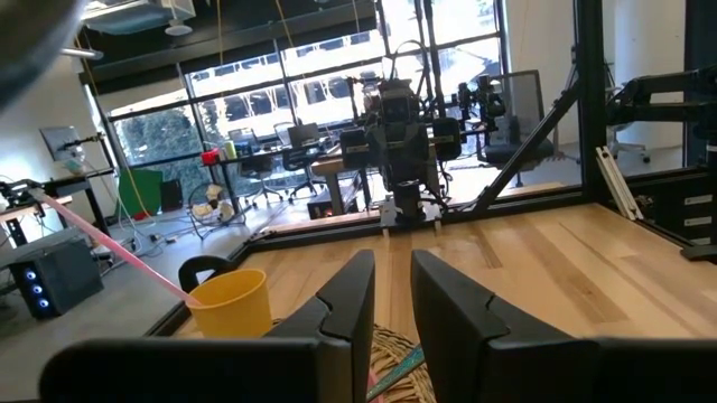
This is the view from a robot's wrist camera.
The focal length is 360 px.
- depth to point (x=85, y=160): 158.9 in
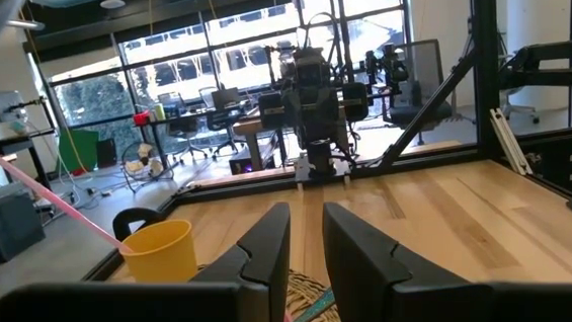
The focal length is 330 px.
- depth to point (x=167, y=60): 161.4 in
